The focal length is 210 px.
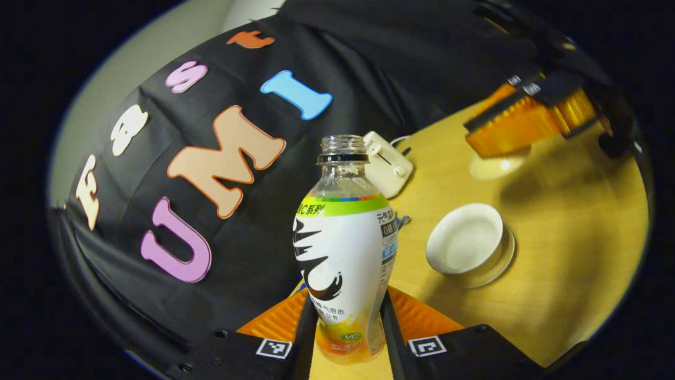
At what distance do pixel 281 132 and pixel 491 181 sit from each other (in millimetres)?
671

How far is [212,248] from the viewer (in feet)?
1.88

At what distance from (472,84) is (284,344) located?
3.517 feet

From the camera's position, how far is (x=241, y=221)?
638 mm

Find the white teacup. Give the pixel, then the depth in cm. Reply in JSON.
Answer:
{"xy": [467, 245], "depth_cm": 18.5}

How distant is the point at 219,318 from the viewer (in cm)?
49.3

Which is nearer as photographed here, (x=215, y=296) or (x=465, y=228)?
(x=465, y=228)

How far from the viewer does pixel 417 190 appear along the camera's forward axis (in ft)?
1.50

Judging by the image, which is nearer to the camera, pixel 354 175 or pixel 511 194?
pixel 354 175

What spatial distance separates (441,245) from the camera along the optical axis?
0.669 feet

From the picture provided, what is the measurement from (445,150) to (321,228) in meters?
0.52

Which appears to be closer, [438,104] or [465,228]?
[465,228]

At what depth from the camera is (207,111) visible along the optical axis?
62.7cm

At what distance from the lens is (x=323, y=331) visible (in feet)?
0.33

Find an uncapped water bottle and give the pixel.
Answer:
(344, 257)

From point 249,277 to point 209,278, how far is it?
0.504 ft

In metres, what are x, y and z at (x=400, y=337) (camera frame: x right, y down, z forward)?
(0.027, 0.074, 0.065)

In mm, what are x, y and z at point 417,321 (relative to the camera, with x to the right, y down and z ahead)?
(40, 76, 78)

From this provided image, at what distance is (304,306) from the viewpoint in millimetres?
101
